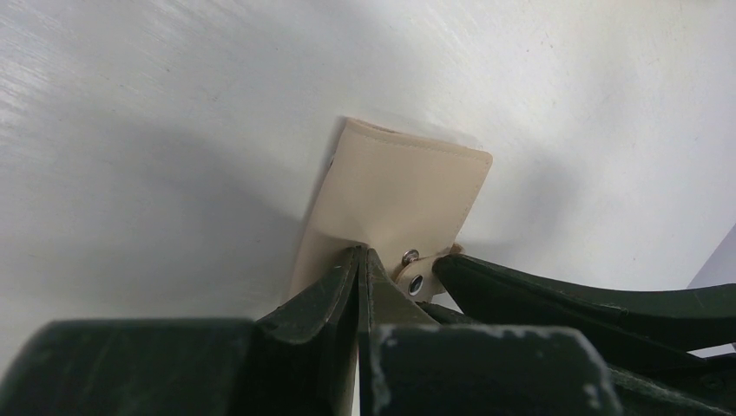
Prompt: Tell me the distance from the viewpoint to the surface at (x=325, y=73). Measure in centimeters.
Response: 11.8 cm, roughly.

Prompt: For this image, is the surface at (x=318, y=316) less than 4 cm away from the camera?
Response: no

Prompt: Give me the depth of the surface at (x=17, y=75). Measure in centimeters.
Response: 8.1 cm from the camera.

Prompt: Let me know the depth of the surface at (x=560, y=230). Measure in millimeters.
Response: The surface at (x=560, y=230) sits about 258 mm away.

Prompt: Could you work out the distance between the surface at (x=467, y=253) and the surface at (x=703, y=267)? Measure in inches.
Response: Close to 25.5 in.

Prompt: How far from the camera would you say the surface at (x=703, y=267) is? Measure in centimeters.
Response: Depth: 61.8 cm.

